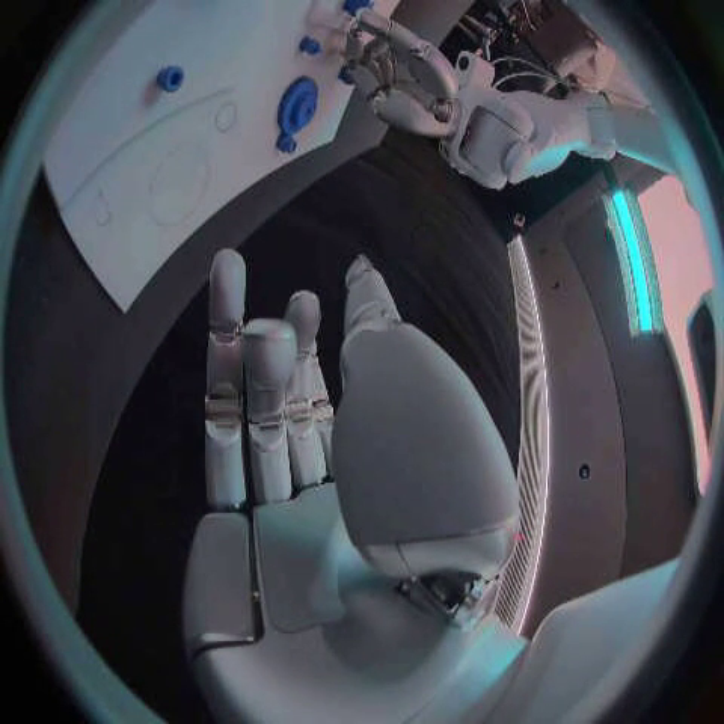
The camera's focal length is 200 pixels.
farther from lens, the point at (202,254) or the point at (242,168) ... the point at (202,254)
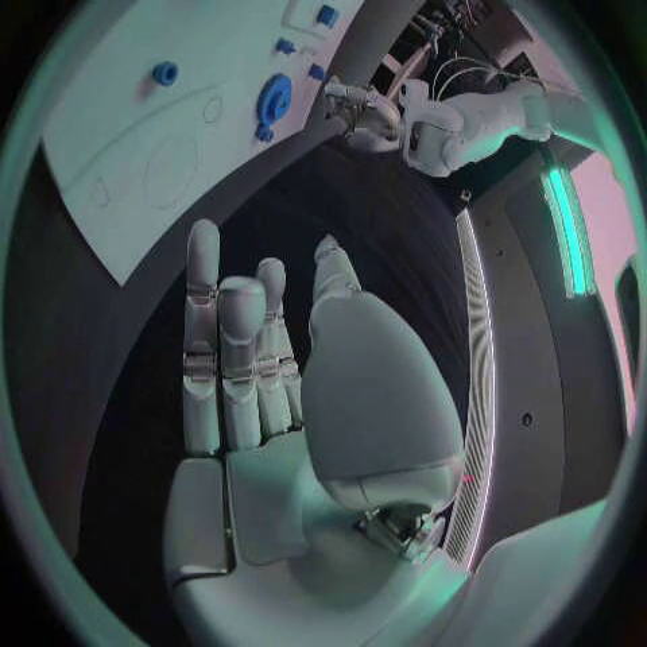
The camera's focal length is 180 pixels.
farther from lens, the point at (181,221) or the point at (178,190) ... the point at (181,221)
